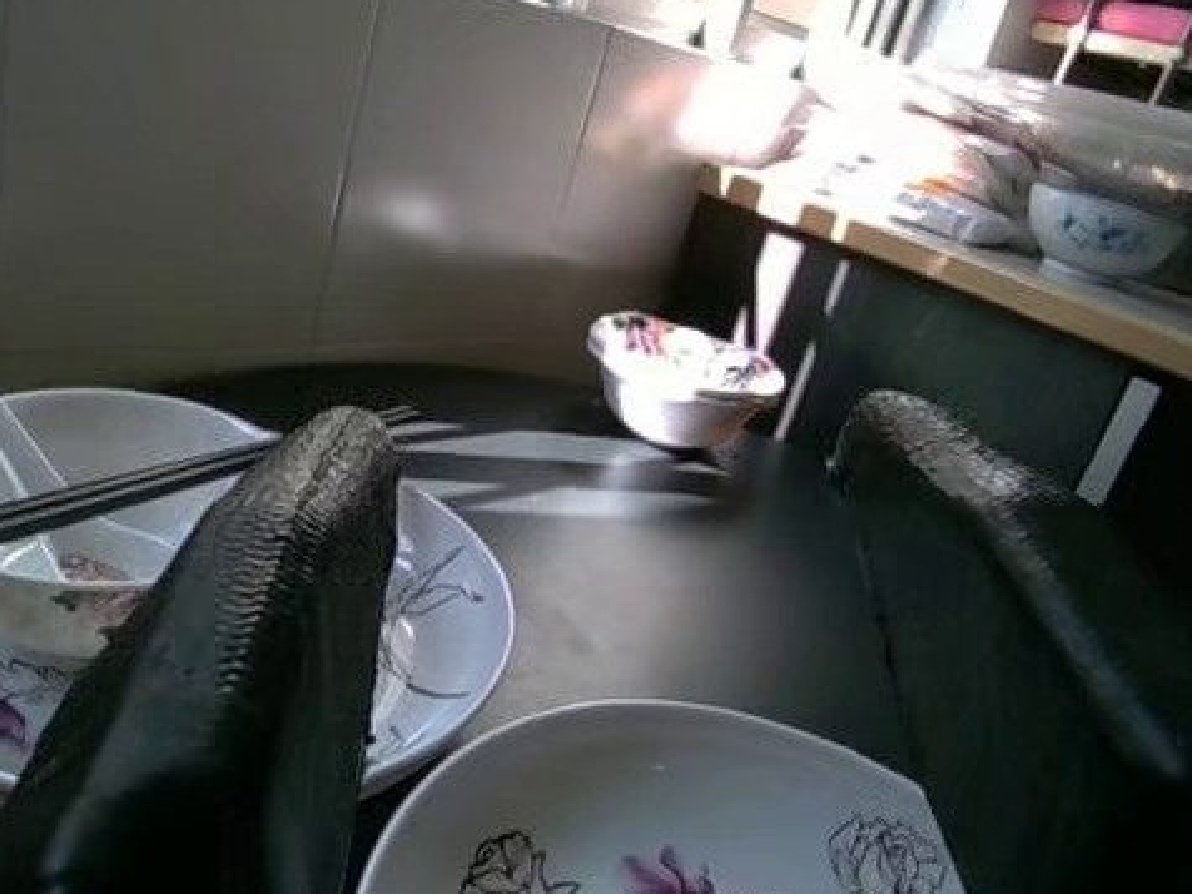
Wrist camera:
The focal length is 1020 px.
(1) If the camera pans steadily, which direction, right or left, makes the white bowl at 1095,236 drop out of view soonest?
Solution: left
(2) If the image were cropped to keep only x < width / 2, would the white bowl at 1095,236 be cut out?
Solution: yes
